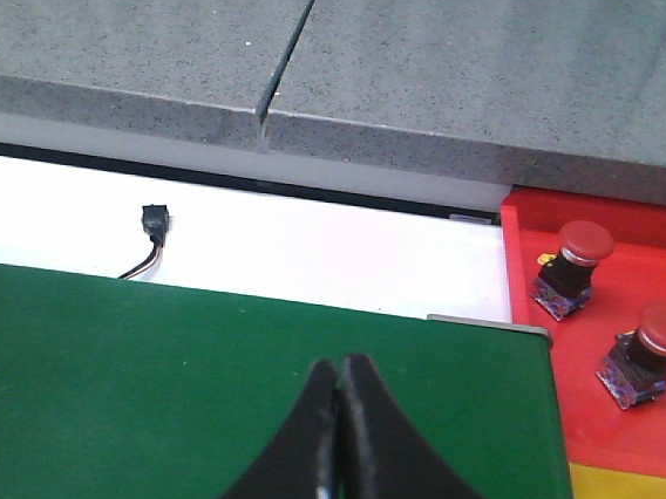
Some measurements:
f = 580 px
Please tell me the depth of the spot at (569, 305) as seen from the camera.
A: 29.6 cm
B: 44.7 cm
B: 44.7 cm

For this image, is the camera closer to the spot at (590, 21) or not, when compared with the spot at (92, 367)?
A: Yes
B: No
B: No

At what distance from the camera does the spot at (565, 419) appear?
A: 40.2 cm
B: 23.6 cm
A: 40.2 cm

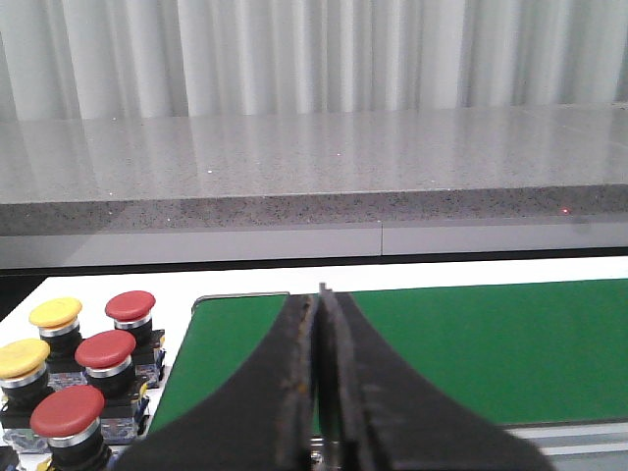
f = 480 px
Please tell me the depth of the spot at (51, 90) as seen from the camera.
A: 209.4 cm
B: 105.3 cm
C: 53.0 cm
B: 105.3 cm

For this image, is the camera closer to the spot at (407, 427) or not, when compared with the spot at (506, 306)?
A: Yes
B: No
A: Yes

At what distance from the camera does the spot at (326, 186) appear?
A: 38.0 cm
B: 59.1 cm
B: 59.1 cm

